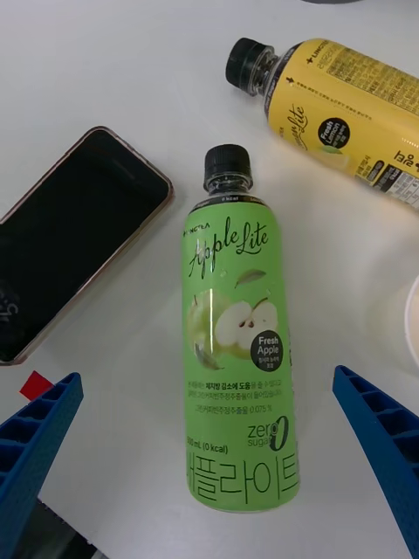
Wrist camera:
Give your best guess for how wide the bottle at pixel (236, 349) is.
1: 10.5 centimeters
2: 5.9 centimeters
2
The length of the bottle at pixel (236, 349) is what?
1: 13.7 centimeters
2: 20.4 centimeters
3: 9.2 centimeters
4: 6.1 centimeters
2
